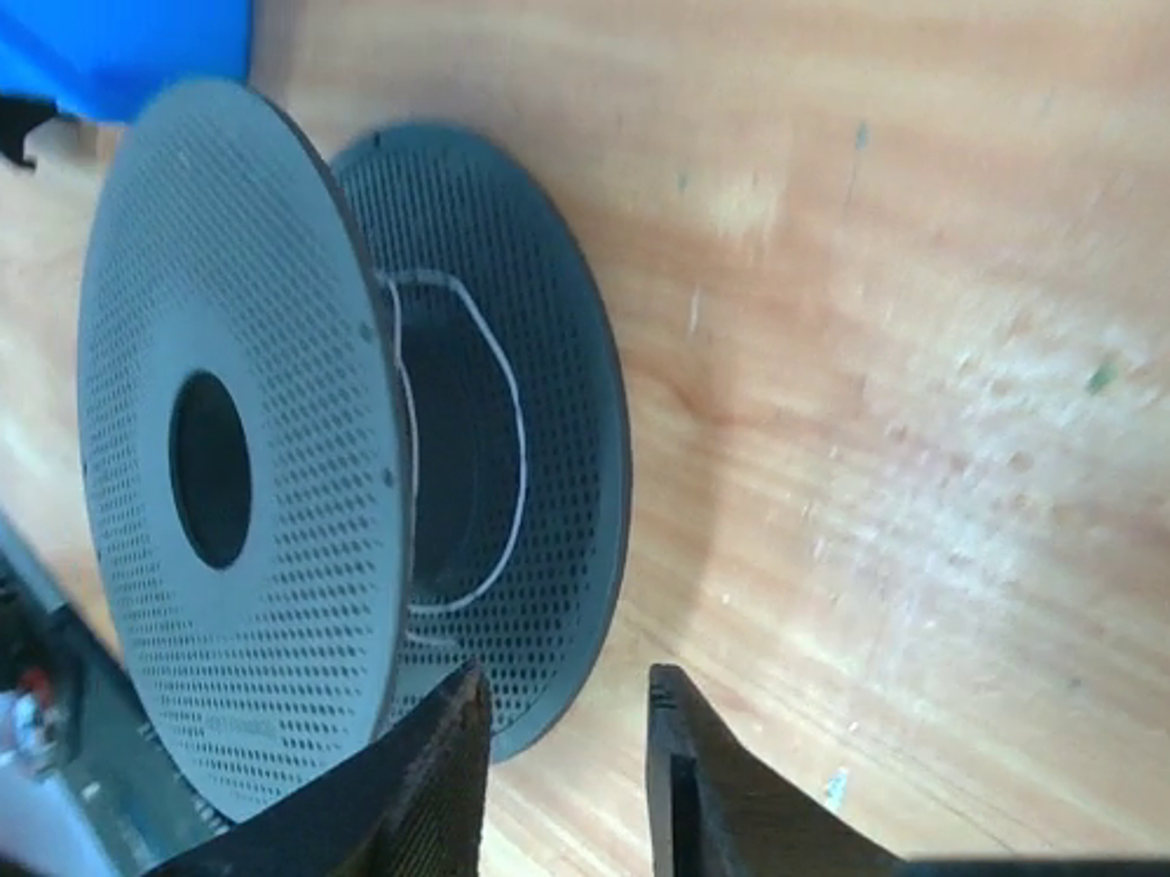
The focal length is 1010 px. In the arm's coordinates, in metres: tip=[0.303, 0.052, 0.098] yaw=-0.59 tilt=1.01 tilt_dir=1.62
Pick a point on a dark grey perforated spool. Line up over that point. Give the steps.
Dark grey perforated spool: at (451, 209)
Spot straight below the gripper: (866, 615)
Offset right in the image ~ -0.134 m
Offset up in the image ~ 0.100 m
Image right, in the arm's axes = (cos(yaw), sin(yaw)) = (cos(-0.59), sin(-0.59)) = (0.831, -0.556)
Image up, in the arm's axes = (-sin(yaw), cos(yaw)) = (0.556, 0.831)
Move = offset right * image right + offset up * image up = -0.134 * (0.831, -0.556) + 0.100 * (0.556, 0.831) = (-0.056, 0.158) m
Goal = tip + move = (0.303, 0.052) + (-0.056, 0.158) = (0.247, 0.210) m
Length of the move = sqrt((-0.056)**2 + 0.158**2) = 0.168 m
Lined up already (within 0.02 m)? 0.168 >= 0.02, so no
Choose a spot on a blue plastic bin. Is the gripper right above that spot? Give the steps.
Blue plastic bin: at (78, 52)
Spot straight below the gripper: (866, 615)
Offset right in the image ~ -0.254 m
Offset up in the image ~ 0.158 m
Image right, in the arm's axes = (cos(yaw), sin(yaw)) = (cos(-0.59), sin(-0.59)) = (0.831, -0.556)
Image up, in the arm's axes = (-sin(yaw), cos(yaw)) = (0.556, 0.831)
Move = offset right * image right + offset up * image up = -0.254 * (0.831, -0.556) + 0.158 * (0.556, 0.831) = (-0.123, 0.273) m
Goal = tip + move = (0.303, 0.052) + (-0.123, 0.273) = (0.180, 0.325) m
Length of the move = sqrt((-0.123)**2 + 0.273**2) = 0.299 m
Lined up (within 0.02 m)? 0.299 >= 0.02, so no
